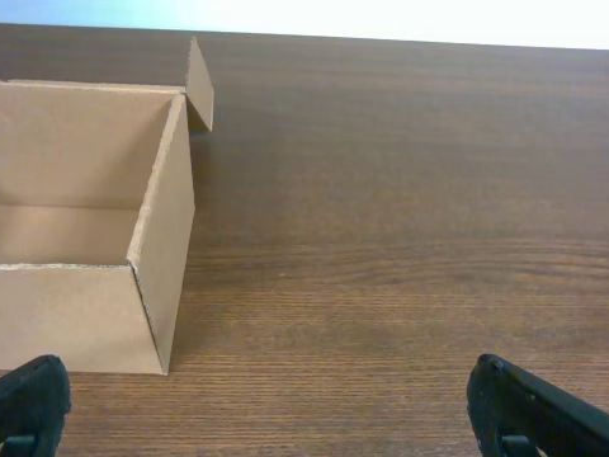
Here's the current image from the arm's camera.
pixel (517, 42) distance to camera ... 24.4 inches
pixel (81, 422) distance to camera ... 8.1 inches
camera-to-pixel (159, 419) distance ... 8.3 inches
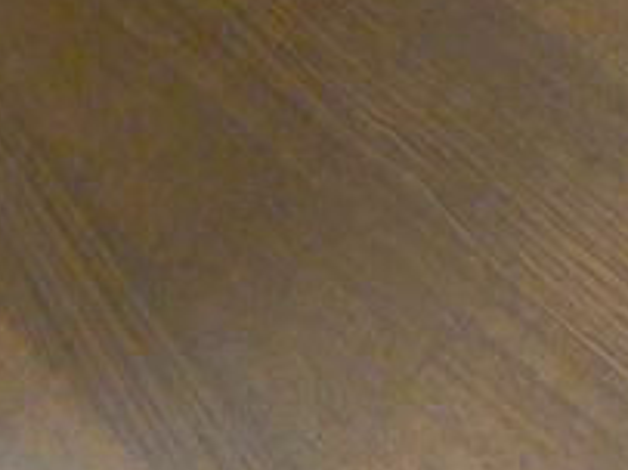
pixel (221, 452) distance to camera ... 18.3 inches
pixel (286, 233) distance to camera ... 18.9 inches
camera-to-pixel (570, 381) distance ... 17.2 inches
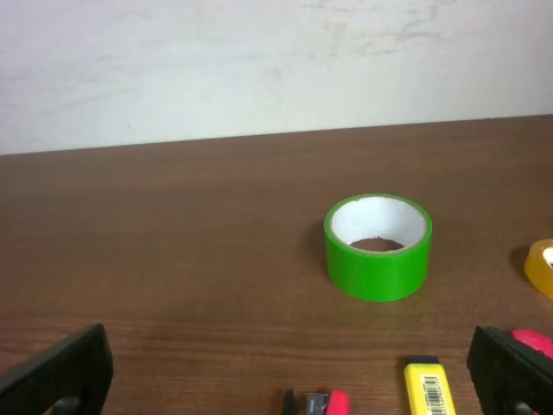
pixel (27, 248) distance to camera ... 17.5 inches
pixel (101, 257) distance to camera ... 16.2 inches
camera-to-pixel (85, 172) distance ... 23.5 inches
